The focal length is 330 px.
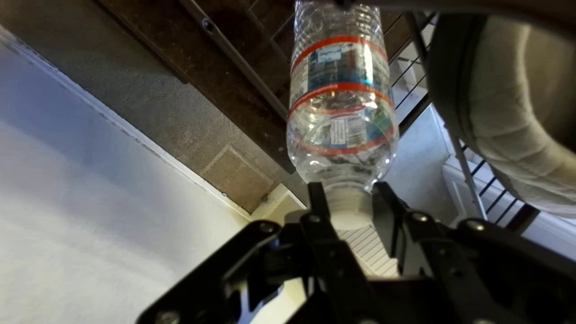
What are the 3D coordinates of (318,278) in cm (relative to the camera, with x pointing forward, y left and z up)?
(9.2, -0.8, -3.2)

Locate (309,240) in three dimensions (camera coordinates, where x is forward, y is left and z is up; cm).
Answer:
(10.7, -0.6, -2.5)

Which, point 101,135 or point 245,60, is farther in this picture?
point 101,135

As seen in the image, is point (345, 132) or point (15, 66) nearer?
point (345, 132)

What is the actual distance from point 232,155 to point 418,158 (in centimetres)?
144.3

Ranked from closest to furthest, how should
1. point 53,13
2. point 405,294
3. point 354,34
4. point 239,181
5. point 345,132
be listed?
point 405,294 < point 345,132 < point 354,34 < point 53,13 < point 239,181

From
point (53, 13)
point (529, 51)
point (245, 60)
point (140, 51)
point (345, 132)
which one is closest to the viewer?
point (529, 51)

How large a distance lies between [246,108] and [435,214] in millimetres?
2746

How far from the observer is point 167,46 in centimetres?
37.9

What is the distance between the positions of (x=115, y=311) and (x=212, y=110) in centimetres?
97.2

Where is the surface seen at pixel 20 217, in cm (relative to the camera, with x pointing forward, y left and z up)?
(38.0, 31.0, -6.1)

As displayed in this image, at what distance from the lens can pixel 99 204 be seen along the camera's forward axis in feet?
1.804

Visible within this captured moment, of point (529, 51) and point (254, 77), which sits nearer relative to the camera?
point (529, 51)

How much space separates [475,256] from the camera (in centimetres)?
11.7

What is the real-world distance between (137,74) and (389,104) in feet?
3.543

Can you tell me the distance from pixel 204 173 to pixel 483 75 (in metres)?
1.320

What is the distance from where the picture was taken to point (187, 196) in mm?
1032

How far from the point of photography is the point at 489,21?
4.28 inches

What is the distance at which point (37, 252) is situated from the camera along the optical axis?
1.167 feet

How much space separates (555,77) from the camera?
14.2 cm

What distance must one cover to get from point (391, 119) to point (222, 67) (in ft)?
0.991

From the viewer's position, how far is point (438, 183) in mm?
2617

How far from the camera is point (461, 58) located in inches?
4.70
